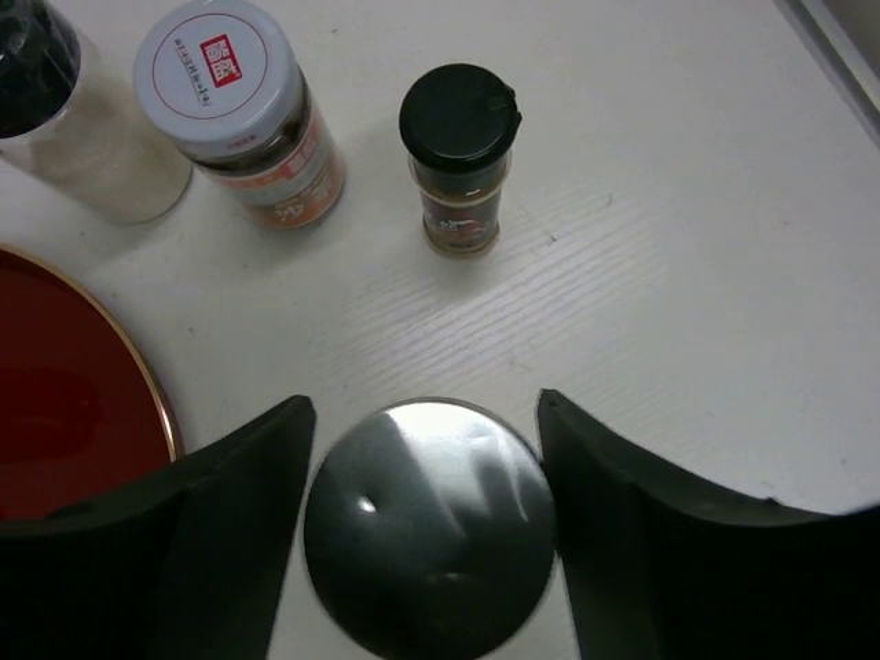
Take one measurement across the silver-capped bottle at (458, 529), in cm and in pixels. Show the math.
Actual size ~ 4.8 cm
Edges: (304, 529), (556, 529)
Size in pixels = 556 - 304 = 252 px
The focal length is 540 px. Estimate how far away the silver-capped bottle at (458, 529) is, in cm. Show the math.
Distance = focal length * actual size / size in pixels = 540 * 4.8 / 252 = 10.3 cm
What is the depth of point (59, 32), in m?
0.206
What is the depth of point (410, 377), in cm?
27.3
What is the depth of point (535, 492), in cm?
10.5
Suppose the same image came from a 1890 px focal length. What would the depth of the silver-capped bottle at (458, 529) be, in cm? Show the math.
Distance = focal length * actual size / size in pixels = 1890 * 4.8 / 252 = 36.0 cm
